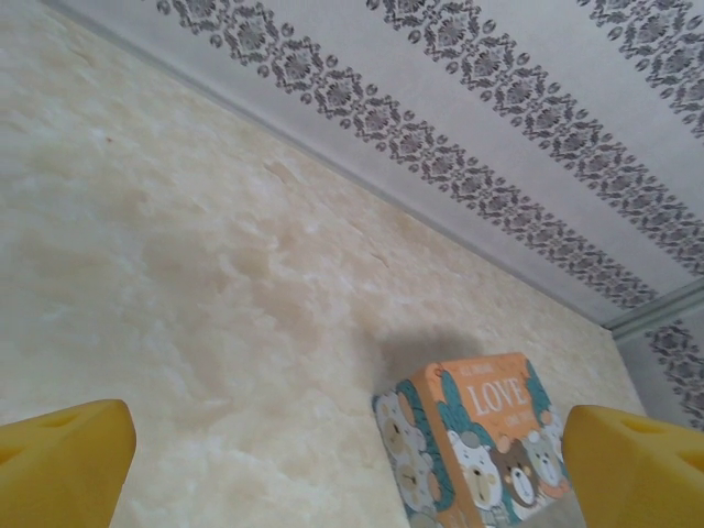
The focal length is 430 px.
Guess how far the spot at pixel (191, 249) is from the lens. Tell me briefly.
36.7 cm or so.

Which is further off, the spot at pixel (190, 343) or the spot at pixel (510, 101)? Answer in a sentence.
I think the spot at pixel (510, 101).

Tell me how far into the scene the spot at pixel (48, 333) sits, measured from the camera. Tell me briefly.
Maybe 26.8 cm.

